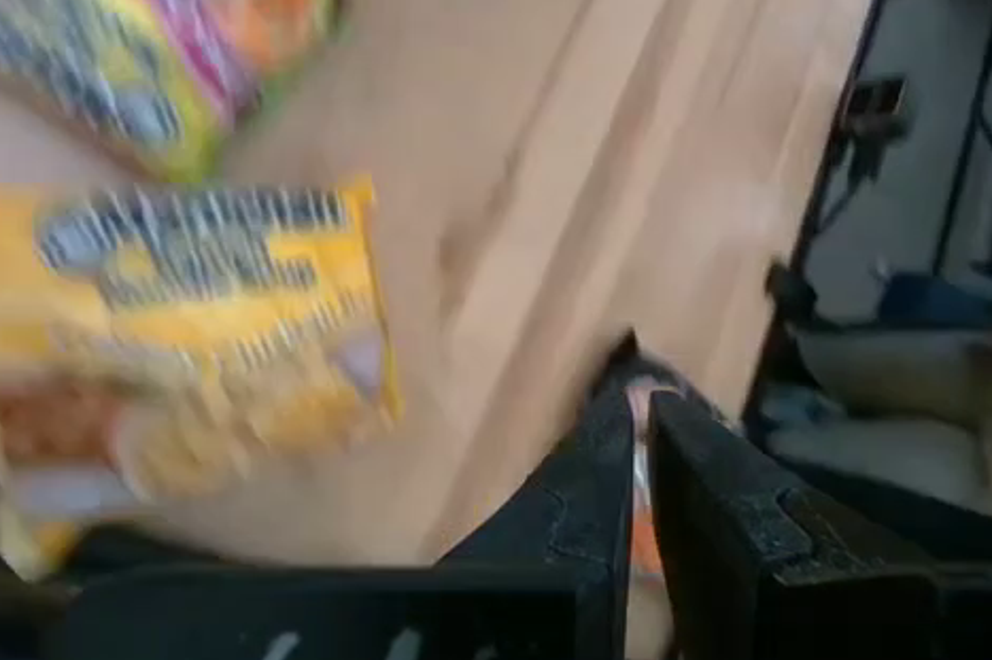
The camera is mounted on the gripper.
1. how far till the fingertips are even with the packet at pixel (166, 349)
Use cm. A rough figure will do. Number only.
11
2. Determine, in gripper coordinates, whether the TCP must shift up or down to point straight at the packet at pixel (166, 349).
down
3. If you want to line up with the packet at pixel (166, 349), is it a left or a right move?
left
